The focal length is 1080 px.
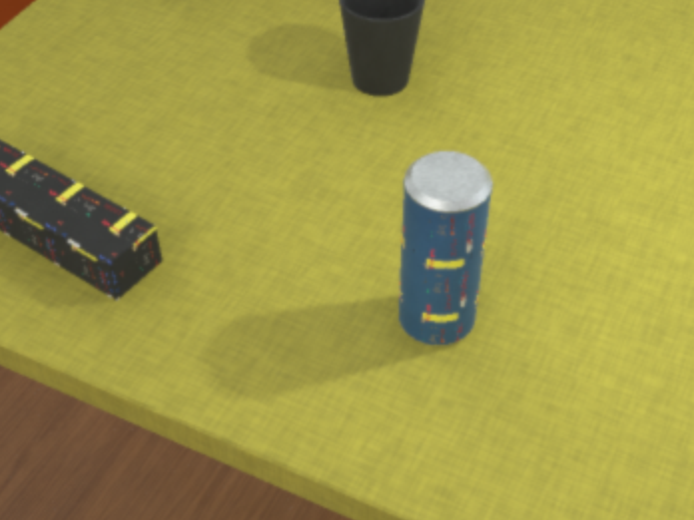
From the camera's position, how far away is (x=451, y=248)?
2.155ft

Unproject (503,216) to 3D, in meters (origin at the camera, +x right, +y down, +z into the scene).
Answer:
(0.119, -0.033, 0.817)

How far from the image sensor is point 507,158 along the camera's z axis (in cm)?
86.3

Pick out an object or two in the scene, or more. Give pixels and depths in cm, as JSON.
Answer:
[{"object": "cup", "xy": [381, 40], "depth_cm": 86.8}, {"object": "can", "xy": [443, 246], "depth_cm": 65.6}]

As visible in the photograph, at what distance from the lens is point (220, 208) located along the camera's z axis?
2.709ft

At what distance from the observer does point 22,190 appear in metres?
0.785

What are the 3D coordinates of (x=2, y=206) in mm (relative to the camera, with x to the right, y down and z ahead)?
(-249, -39, 779)

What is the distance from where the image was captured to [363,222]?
814mm

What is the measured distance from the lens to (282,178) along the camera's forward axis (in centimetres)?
84.9

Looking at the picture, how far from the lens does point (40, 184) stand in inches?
31.06

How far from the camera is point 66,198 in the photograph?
2.554 feet

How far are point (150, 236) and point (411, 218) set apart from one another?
20.7 centimetres
